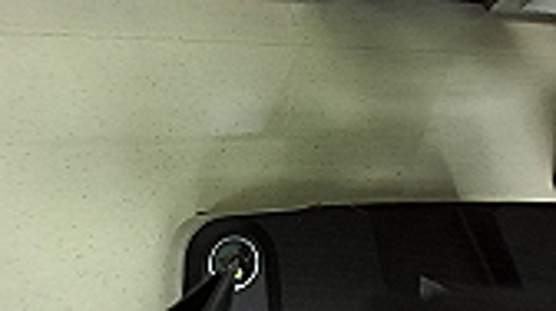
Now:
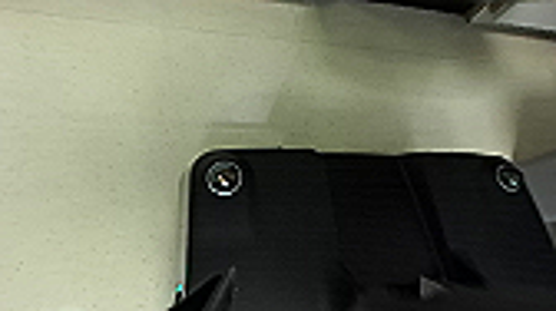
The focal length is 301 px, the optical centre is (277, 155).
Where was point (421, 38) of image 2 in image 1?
[439, 32]
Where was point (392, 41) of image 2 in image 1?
[406, 38]
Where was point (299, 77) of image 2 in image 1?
[304, 89]
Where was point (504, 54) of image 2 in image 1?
[532, 46]
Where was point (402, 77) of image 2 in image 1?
[421, 81]
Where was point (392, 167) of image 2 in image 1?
[441, 212]
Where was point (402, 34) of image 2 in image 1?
[417, 30]
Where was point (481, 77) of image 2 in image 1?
[508, 74]
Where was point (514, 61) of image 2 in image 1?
[542, 52]
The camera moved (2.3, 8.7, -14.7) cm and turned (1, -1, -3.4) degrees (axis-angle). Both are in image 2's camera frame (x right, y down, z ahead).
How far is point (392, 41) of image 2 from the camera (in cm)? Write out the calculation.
In image 1: (406, 38)
Lens distortion: small
Without the rotation = (406, 38) rotated by (-1, 1, 3.4) degrees = (418, 51)
Disparity in x = 418 - 392 = 26 px
Pixels from centre = 418 - 277 = 141 px
Depth = (focal length · move right - pixels from centre · move ahead) / disparity = (301 · 2.3 - 141 · (-14.7)) / 26 = (692.3 - (-2072.7)) / 26 = 2765 / 26 = 106.3 cm
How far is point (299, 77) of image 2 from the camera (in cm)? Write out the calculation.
In image 1: (304, 89)
Lens distortion: small
Without the rotation = (304, 89) rotated by (-1, 1, 3.4) degrees = (313, 96)
Disparity in y = 96 - 77 = 19 px
Pixels from centre = 96 - 155 = -59 px
Depth = (focal length · move down - pixels from centre · move ahead) / disparity = (301 · 8.7 - (-59) · (-14.7)) / 19 = (2618.7 - 867.3) / 19 = 1751.4 / 19 = 92.2 cm
